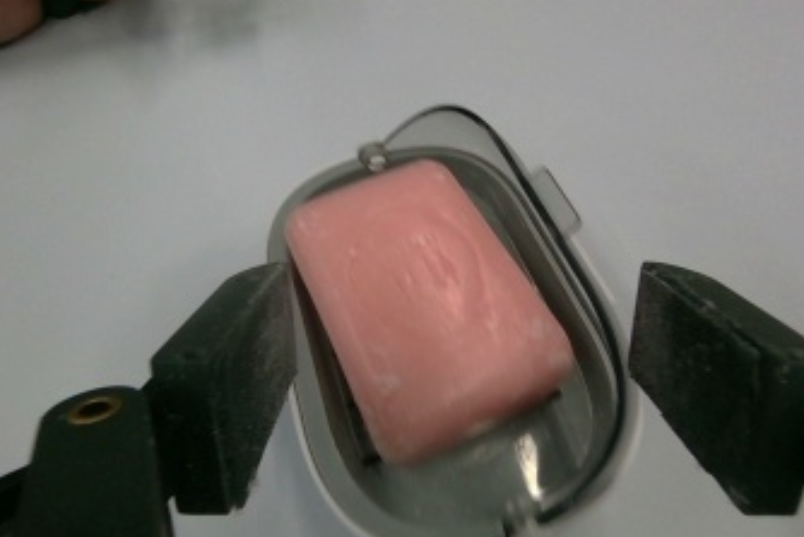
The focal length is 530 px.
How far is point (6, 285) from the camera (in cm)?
22.3
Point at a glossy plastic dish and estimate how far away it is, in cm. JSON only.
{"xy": [588, 333], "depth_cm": 13.6}
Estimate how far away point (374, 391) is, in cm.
12.2
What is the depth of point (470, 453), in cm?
12.5
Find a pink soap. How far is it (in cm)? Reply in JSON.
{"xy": [432, 302], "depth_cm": 13.2}
